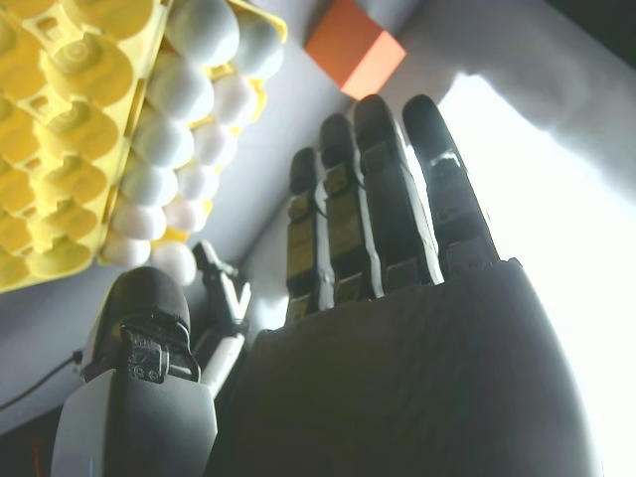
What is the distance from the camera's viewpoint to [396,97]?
585 millimetres

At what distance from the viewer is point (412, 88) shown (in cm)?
56.5

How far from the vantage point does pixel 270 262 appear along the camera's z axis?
0.681 meters
